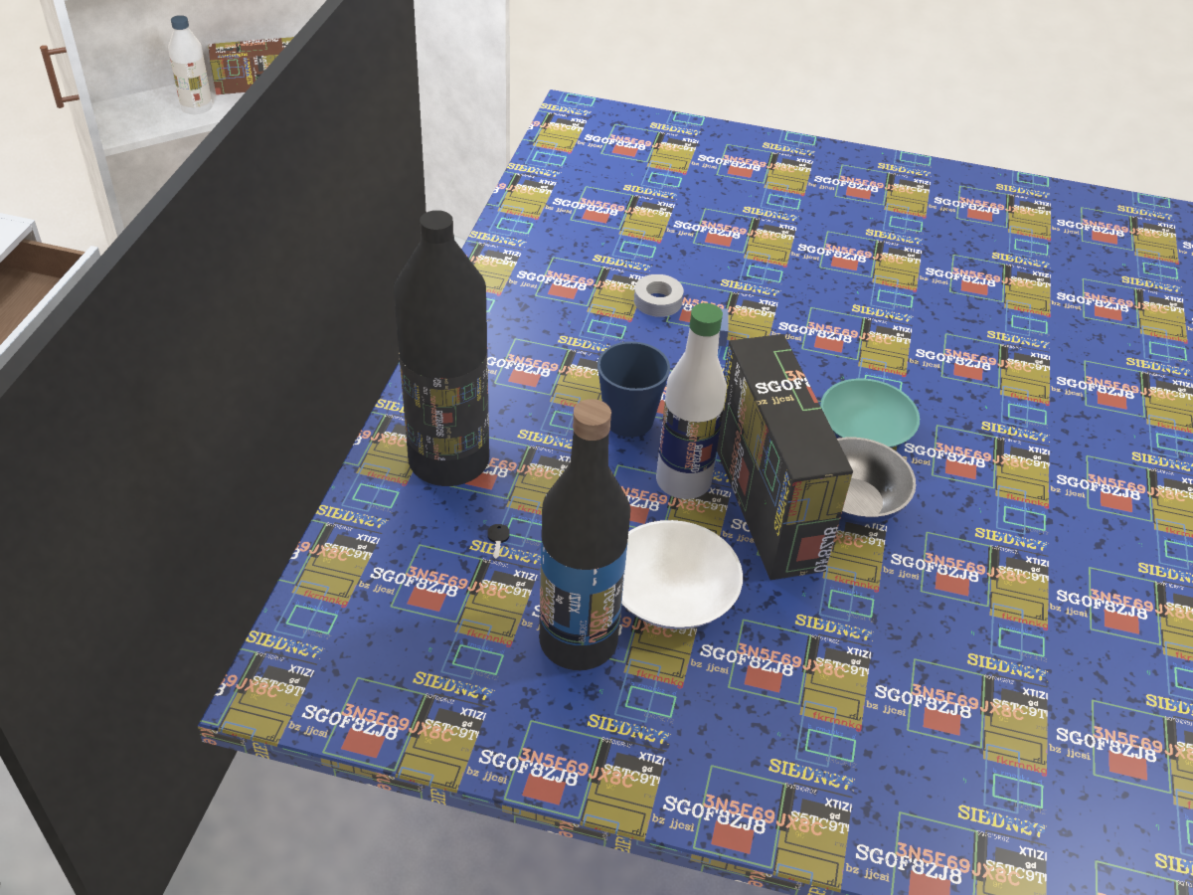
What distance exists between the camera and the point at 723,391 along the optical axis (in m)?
1.271

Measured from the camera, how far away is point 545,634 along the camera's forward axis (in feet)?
3.906

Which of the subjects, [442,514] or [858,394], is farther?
[858,394]

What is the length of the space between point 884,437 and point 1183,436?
35.0cm

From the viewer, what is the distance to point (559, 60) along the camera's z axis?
3.265 m

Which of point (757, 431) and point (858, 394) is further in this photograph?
point (858, 394)

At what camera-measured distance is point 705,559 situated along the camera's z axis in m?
1.287

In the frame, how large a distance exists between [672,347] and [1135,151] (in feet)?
6.755

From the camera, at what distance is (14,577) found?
119.5 centimetres

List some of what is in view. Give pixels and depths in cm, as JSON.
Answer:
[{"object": "box", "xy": [781, 457], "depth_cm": 120.3}, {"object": "cup", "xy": [633, 374], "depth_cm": 143.2}]

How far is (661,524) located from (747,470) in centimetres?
10.6

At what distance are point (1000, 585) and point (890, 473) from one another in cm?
16.4

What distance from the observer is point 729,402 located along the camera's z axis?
1.342m

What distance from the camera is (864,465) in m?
1.386

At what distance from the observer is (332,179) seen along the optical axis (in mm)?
1741

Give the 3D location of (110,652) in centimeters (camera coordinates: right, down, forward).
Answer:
(-53.5, 22.6, 140.9)

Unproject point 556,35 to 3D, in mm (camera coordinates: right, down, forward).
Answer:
(-106, -1081, 3355)
